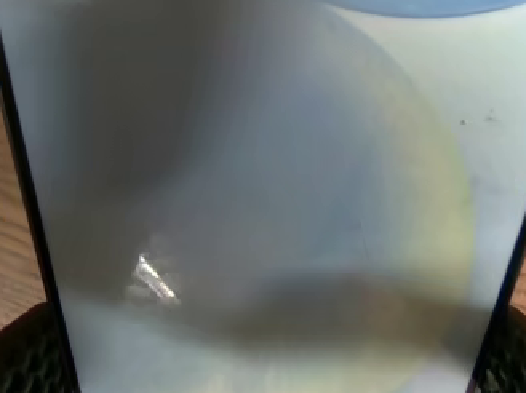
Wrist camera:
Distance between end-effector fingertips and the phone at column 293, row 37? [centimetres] 5.9
